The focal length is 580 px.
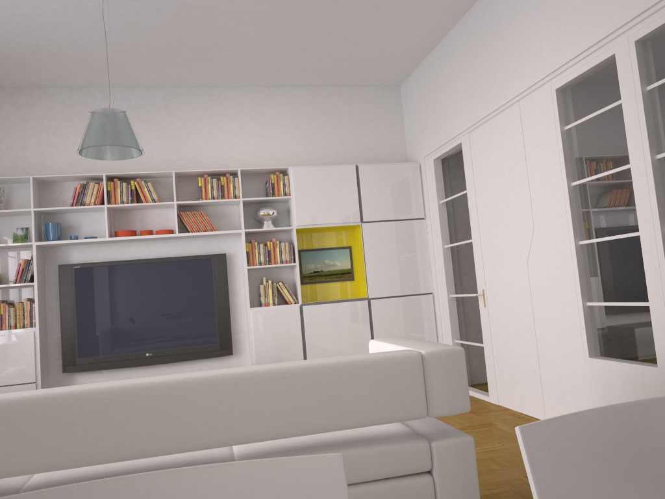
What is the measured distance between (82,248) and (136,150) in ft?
6.69

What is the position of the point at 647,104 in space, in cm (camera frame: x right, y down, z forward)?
(177, -74, 323)

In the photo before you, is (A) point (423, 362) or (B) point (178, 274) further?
(B) point (178, 274)

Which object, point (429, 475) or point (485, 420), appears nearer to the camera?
point (429, 475)

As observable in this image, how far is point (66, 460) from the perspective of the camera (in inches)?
77.0

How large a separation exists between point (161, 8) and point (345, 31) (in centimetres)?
166

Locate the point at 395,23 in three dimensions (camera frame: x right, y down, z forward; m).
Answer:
(0.57, -1.96, 5.28)

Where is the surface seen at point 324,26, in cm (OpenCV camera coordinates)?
(-7, -191, 521)

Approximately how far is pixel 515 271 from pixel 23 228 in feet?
15.6

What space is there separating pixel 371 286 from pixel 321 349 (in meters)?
0.85

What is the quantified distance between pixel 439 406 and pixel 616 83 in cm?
239

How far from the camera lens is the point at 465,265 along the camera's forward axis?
6296 millimetres

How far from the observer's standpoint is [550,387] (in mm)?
4281

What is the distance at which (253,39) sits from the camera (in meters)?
5.36

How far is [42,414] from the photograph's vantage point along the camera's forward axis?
1955 mm

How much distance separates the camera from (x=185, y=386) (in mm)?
2064

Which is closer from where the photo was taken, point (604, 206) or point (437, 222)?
point (604, 206)

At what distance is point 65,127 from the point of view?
6078mm

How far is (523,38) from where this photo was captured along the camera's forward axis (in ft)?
14.2

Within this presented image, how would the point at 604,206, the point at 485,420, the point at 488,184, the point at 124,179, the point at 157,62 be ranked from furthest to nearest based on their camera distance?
the point at 124,179 > the point at 157,62 > the point at 488,184 > the point at 485,420 > the point at 604,206

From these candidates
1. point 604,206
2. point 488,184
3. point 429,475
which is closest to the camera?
point 429,475

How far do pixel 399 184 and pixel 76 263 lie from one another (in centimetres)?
349

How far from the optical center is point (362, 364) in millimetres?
2212
